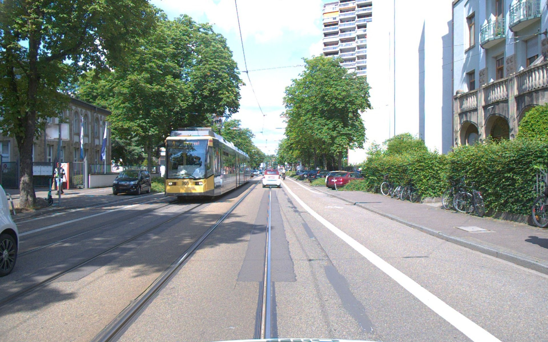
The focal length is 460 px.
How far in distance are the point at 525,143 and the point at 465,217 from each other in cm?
278

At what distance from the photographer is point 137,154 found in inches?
2422

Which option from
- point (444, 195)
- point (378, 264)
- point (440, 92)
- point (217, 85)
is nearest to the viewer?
point (378, 264)

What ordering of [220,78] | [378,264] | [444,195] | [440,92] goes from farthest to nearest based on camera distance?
[220,78] → [440,92] → [444,195] → [378,264]

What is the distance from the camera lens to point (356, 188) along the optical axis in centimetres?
3459

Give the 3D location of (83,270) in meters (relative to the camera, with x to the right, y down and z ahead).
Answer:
(-3.03, 1.52, 7.17)

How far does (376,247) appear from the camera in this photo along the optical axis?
361 inches

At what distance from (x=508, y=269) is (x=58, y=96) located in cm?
1785

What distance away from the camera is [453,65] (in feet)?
104

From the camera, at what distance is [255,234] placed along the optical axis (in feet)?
35.5

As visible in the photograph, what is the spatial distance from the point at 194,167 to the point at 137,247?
40.3 feet

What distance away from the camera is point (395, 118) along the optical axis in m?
46.3

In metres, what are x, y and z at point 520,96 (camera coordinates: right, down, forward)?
(10.18, -2.88, 19.37)

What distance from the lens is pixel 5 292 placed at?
19.5 ft

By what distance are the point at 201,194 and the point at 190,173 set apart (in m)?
1.10

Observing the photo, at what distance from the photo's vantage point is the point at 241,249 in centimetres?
898

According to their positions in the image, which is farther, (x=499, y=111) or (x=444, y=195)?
(x=499, y=111)

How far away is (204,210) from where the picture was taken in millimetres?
17701

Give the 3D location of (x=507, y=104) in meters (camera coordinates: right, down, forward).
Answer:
(10.21, -2.71, 20.51)

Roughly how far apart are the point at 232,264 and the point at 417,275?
289 centimetres

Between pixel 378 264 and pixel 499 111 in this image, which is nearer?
pixel 378 264

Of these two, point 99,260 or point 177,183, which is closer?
point 99,260

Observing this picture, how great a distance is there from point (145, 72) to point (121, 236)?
25.7 metres
